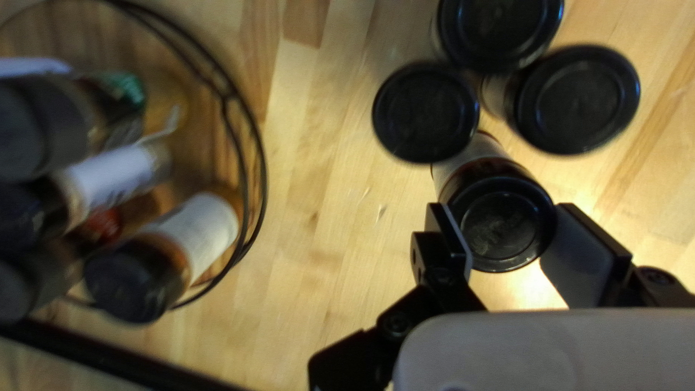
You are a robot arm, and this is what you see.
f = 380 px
Tell me how far into the scene the black-lidded spice jar at (501, 223) sits, measured from the camera. Give it in metres.
Answer: approximately 0.152 m
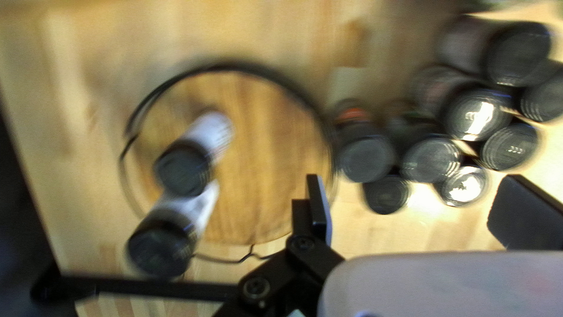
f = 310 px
Tell me how far into the scene the round tray at (266, 176) sits, measured from the camera. Give it in metres.
Answer: approximately 0.363 m
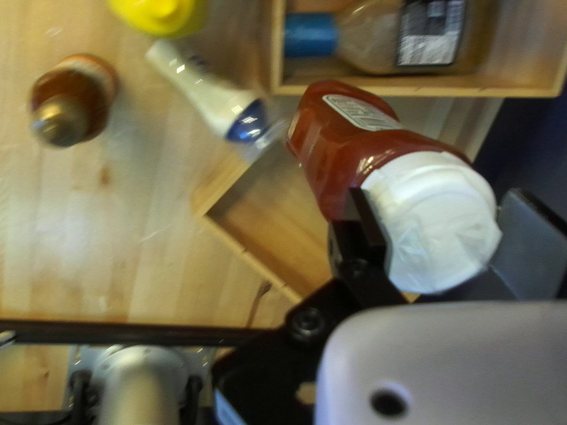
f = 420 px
Tell me how far into the scene point (422, 30) sits, measured from the camera. Give it in metres.
Answer: approximately 0.417 m
